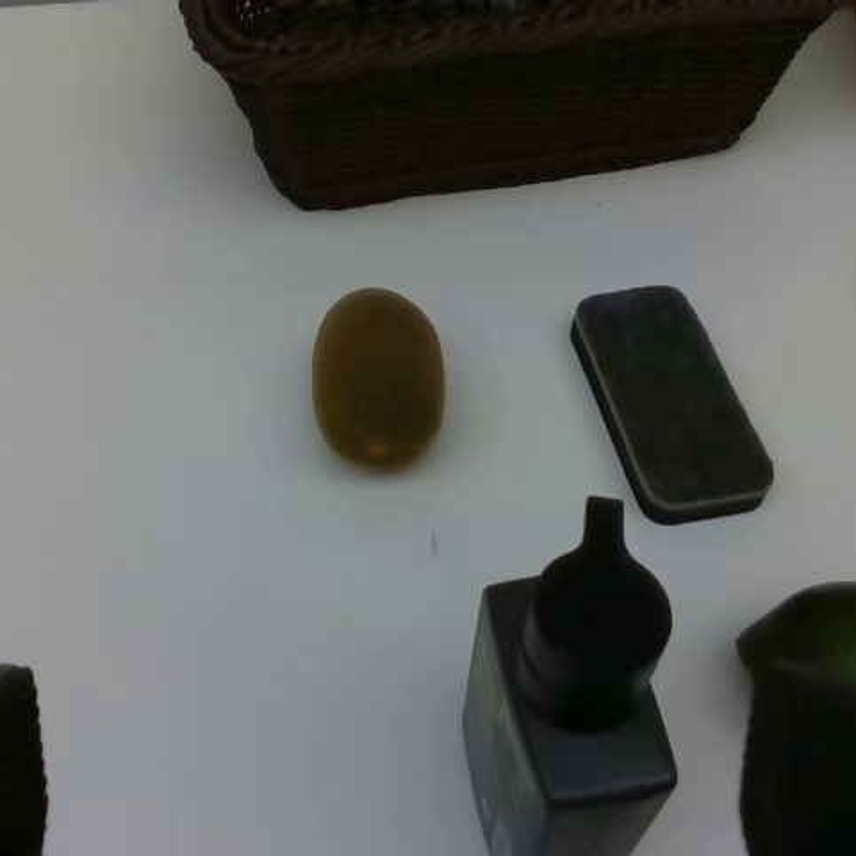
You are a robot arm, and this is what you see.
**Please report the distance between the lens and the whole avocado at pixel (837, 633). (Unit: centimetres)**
Roughly 35.2 centimetres from the viewpoint.

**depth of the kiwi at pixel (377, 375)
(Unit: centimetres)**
The kiwi at pixel (377, 375) sits about 42.6 centimetres away.

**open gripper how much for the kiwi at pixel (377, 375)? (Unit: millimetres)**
Just about 53 millimetres.

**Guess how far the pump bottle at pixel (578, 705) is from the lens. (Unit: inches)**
The pump bottle at pixel (578, 705) sits about 10.5 inches away.

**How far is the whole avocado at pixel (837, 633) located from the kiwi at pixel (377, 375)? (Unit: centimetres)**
Straight line: 18.7 centimetres.

